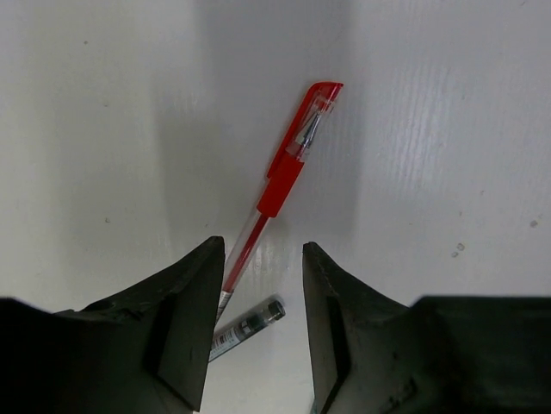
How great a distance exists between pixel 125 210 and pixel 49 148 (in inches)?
1.66

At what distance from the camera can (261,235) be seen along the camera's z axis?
168 mm

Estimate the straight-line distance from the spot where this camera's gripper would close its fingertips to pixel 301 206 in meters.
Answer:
0.03

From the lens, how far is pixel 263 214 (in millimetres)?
160

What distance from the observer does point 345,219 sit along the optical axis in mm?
168

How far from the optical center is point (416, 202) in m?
0.17

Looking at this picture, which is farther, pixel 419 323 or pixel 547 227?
pixel 547 227

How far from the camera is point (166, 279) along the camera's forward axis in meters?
0.10

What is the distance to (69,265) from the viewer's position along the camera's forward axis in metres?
0.17

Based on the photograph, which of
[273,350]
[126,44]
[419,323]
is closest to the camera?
[419,323]

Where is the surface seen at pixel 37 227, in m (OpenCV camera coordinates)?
(-0.116, 0.008, 0.163)

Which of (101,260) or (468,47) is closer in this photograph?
(468,47)

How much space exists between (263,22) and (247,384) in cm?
19.2

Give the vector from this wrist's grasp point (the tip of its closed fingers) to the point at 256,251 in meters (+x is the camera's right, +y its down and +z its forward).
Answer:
(-0.004, 0.004, 0.022)

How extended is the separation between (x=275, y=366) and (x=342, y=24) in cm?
18.0

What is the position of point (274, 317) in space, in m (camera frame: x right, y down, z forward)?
(-0.001, 0.058, 0.182)

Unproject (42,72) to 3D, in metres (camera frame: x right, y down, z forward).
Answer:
(-0.097, -0.058, 0.139)

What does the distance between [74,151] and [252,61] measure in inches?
3.51

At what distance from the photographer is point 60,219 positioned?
16.2 centimetres

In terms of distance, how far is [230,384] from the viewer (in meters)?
0.20

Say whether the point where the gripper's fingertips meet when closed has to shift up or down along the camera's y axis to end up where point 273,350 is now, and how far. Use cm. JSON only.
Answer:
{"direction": "down", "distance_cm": 6.4}

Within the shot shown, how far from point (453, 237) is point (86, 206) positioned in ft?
0.60

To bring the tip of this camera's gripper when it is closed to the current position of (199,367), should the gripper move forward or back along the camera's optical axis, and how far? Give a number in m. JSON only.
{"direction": "back", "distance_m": 0.043}

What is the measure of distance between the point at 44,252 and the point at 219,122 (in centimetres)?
11.0

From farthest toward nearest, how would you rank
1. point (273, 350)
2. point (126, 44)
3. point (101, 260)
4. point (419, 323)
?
point (273, 350), point (101, 260), point (126, 44), point (419, 323)

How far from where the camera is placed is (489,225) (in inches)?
6.78

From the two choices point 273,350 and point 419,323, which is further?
point 273,350
